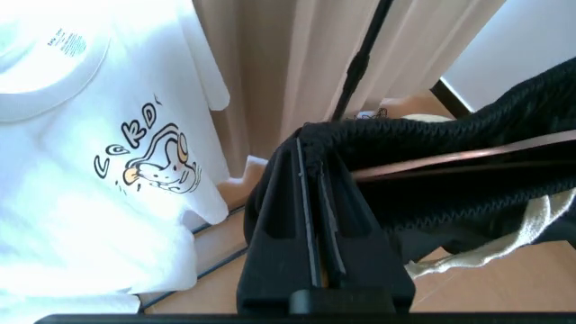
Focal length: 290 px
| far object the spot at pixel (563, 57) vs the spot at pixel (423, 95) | The spot at pixel (423, 95). |
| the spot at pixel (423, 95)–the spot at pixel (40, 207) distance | 70.1 inches. |
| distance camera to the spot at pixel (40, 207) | 11.0 inches. |
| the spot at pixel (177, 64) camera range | 18.2 inches. |
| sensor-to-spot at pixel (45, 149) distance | 10.8 inches. |
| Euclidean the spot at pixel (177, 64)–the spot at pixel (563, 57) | 55.3 inches. |
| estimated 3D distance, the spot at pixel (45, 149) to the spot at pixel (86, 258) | 6.1 inches. |
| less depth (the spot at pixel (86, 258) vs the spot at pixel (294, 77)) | The spot at pixel (86, 258). |
